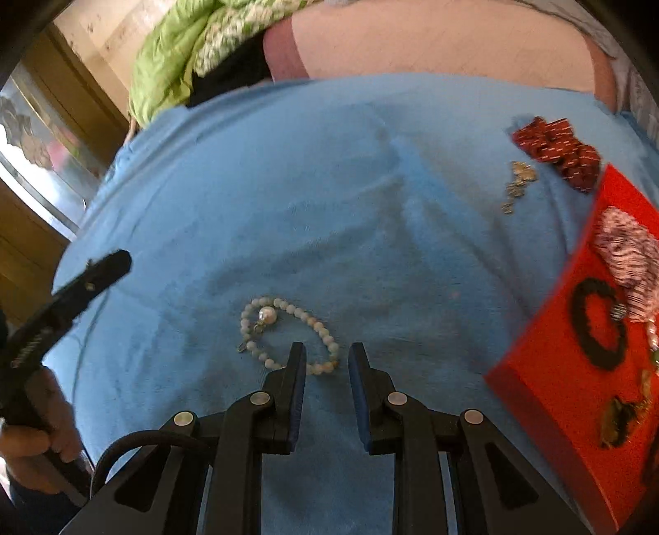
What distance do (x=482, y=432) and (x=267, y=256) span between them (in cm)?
17.0

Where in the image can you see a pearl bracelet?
[288, 333]

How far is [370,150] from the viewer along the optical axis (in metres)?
0.21

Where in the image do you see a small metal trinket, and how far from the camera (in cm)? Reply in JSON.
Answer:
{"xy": [519, 185], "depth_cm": 15.0}

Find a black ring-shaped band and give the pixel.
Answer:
(597, 329)

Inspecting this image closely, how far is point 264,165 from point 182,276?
0.14m

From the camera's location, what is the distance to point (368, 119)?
0.24 metres

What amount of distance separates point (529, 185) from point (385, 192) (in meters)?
0.13

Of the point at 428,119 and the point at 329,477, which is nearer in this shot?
the point at 329,477

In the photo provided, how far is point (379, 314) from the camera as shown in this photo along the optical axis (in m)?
0.14

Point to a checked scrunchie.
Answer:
(630, 255)

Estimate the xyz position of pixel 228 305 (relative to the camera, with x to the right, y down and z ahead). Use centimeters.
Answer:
(-7.0, 1.6, 17.4)

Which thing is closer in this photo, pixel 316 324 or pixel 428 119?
pixel 316 324

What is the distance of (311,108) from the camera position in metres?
0.29

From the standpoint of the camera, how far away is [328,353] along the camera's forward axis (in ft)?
0.45

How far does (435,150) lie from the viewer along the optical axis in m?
0.19

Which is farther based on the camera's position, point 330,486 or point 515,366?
point 330,486

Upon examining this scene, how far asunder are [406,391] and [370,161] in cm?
18.3

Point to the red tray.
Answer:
(577, 371)

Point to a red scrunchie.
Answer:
[556,148]

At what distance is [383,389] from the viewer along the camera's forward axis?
0.278ft

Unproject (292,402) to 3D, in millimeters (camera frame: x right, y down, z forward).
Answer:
(-11, 41, 81)

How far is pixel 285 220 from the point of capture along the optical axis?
0.20 meters
